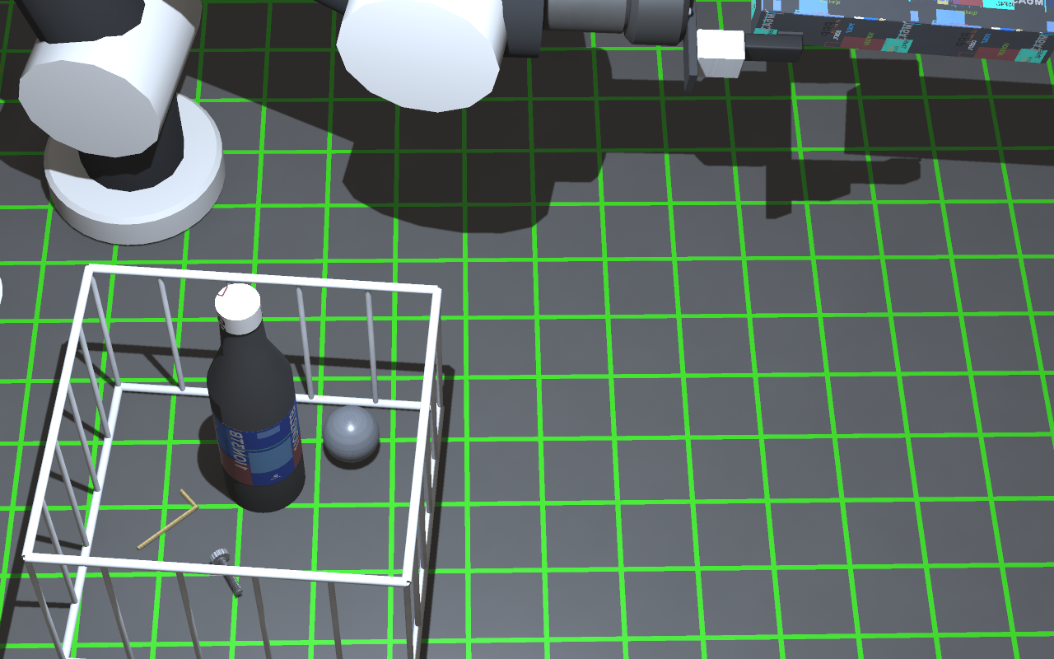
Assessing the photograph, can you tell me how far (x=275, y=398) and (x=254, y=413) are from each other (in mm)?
18

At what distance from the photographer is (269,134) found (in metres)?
1.819

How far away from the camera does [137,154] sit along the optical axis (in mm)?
1704

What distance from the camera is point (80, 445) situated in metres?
1.645

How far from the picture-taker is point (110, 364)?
5.387ft

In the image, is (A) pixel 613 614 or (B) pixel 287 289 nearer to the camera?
(A) pixel 613 614

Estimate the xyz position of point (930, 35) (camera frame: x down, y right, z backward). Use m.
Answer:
(-0.200, 0.274, -1.476)

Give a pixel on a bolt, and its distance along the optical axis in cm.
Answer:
(221, 559), 158.2 cm

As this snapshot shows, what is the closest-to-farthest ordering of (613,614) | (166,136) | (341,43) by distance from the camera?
(341,43), (613,614), (166,136)

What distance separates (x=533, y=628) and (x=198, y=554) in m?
0.252

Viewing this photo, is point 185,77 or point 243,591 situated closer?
point 243,591

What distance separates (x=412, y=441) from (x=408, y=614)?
23.7 centimetres

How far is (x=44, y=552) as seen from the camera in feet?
5.228

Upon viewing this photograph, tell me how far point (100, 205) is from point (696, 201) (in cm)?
48.2

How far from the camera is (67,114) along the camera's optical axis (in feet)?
5.377

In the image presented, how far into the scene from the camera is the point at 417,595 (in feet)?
4.978

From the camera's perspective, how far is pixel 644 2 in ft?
4.746

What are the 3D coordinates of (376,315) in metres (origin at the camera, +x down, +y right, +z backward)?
(-0.011, -0.119, -1.717)

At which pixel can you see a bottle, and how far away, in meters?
(254, 408), 1.499 meters
